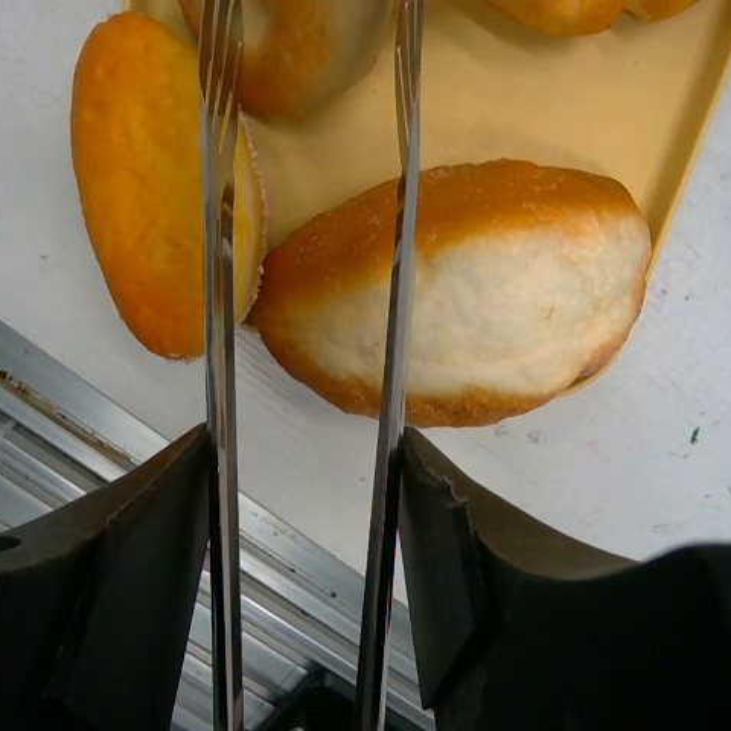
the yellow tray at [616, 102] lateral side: Right.
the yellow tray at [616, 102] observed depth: 9 inches.
